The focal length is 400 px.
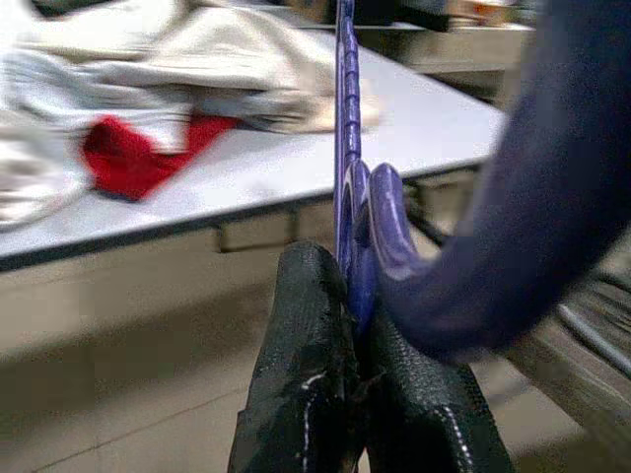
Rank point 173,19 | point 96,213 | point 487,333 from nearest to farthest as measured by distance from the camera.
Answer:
1. point 487,333
2. point 96,213
3. point 173,19

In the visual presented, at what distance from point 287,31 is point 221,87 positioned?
5.48 inches

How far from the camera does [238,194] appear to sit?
0.377 metres

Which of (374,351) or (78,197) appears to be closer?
(374,351)

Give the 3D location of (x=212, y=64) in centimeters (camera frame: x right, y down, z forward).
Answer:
(-11.8, -19.4, 45.3)

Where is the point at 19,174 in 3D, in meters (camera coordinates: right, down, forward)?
(-0.240, -0.049, 0.324)

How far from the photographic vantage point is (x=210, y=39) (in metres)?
0.469

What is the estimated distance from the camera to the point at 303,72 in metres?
0.501

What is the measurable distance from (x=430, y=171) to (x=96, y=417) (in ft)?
3.004

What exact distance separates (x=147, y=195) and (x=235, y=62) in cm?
19.3

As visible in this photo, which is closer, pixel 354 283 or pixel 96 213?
pixel 354 283

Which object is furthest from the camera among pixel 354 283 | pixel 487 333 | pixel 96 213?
pixel 96 213

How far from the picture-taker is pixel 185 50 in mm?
464

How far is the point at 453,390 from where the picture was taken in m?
0.062

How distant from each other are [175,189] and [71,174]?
0.281ft

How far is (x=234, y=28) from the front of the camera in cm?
47.8

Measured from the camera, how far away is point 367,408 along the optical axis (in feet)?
0.213

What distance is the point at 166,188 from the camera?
14.41 inches

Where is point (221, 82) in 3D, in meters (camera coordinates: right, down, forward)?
(-0.099, -0.158, 0.414)

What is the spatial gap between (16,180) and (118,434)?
778 millimetres

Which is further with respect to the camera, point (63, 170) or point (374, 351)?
point (63, 170)

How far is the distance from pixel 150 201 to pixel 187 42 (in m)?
0.230

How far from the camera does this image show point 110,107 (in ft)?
1.189
